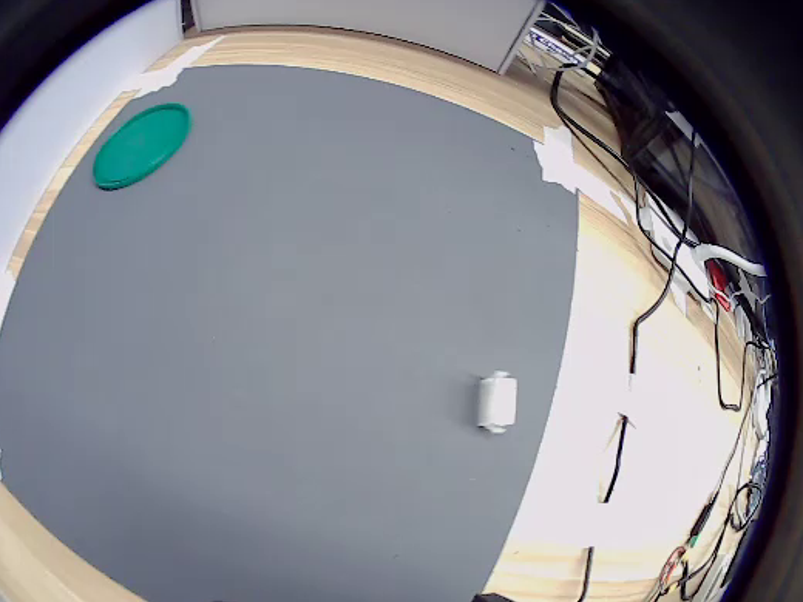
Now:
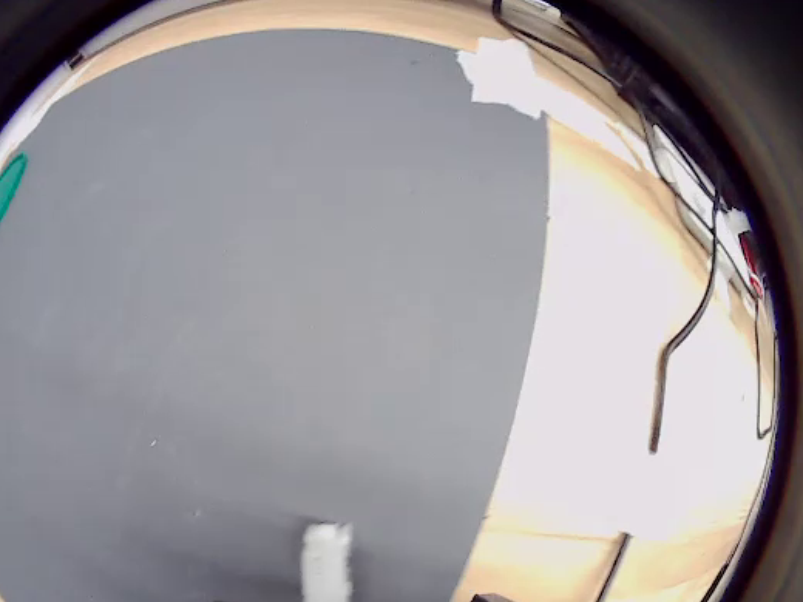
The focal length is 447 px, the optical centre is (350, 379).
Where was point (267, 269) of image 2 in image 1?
[455, 253]
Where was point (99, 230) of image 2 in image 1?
[333, 202]
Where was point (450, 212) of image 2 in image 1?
[533, 242]
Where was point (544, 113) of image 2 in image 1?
[577, 189]
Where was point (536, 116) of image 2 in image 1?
[573, 191]
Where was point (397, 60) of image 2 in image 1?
[503, 144]
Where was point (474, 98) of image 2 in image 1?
[543, 178]
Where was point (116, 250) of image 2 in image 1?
[353, 220]
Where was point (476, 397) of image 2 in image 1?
[546, 328]
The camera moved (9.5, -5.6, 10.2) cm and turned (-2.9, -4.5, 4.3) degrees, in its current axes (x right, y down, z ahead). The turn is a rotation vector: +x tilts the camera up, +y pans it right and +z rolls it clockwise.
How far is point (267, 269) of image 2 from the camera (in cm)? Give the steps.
In image 1: (455, 253)
Lens distortion: too large to triangulate
Depth by eye ≈ 12.3 cm
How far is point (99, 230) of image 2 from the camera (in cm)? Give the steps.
In image 1: (333, 202)
Lens distortion: too large to triangulate
Depth by eye ≈ 12.6 cm
